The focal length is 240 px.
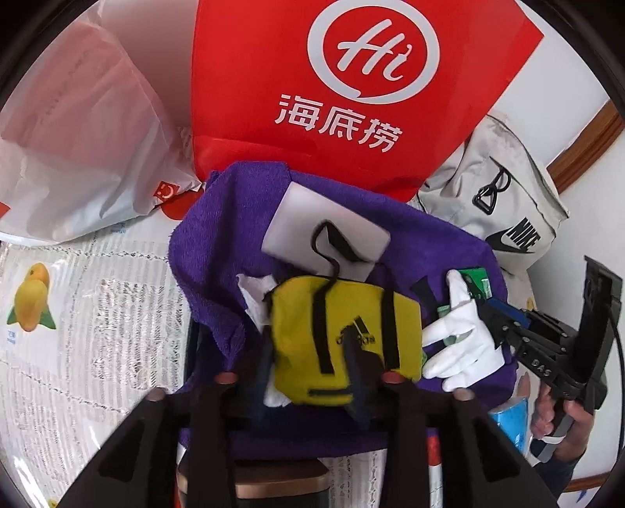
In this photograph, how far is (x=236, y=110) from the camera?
0.138m

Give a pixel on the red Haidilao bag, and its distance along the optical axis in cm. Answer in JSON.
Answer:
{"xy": [352, 78], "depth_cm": 11.6}

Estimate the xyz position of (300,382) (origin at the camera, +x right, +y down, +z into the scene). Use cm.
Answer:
(-0.4, 5.4, 10.9)

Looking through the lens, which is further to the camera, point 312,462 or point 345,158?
point 345,158

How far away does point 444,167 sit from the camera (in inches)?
9.14

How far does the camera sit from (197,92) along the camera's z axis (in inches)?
4.72

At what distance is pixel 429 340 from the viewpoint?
0.184 m

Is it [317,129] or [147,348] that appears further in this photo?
[317,129]

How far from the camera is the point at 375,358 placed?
0.093 meters

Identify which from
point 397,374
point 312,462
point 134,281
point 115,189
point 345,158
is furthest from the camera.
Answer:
point 345,158

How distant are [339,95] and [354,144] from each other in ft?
0.154

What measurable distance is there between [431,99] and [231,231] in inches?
7.02

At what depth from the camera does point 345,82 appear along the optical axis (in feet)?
0.391

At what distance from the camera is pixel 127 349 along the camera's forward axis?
0.424 feet

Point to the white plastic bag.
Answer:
(78, 137)

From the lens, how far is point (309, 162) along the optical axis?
188 mm

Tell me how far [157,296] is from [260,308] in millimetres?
86

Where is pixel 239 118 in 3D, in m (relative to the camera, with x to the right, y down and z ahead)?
(-0.051, -0.113, 0.146)

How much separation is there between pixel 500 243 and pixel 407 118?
239mm
